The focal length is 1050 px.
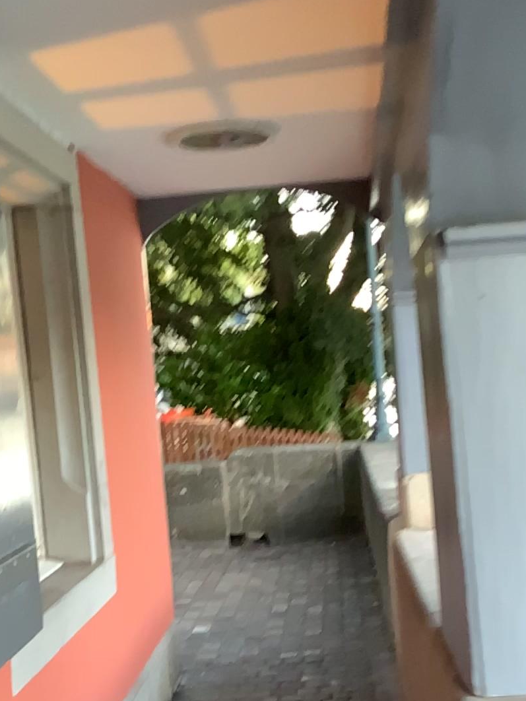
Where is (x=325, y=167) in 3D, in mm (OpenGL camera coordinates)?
(258, 745, -4365)

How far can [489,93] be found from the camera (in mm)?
1847

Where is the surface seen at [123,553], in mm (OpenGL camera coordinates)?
(-515, -747, -3822)

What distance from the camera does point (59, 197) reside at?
342 centimetres

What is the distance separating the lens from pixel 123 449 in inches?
157

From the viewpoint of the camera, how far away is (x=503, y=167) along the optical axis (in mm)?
1994

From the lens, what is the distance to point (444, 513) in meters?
2.41

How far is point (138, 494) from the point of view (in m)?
4.17

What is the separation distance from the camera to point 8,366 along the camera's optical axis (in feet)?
8.29

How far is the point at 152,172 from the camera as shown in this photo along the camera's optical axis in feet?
14.2

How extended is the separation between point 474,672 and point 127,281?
2446 mm

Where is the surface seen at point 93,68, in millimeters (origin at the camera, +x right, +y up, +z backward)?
(-437, 724, -2771)

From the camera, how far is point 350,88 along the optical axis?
3100 millimetres
